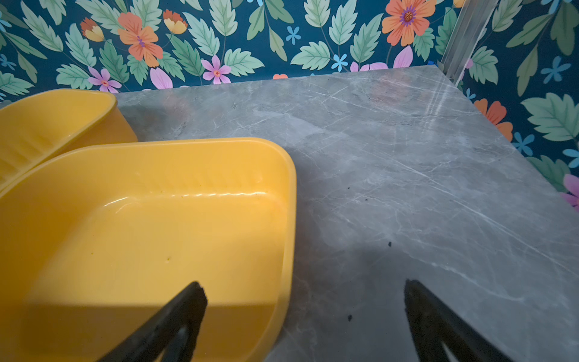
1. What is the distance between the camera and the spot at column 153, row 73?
Around 0.422 meters
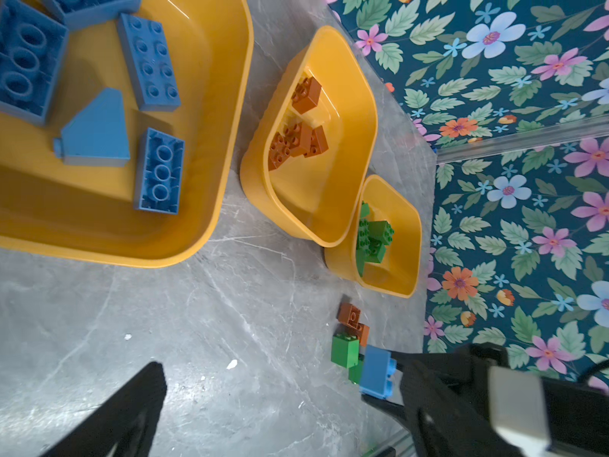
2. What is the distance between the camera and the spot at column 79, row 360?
Around 0.189 meters
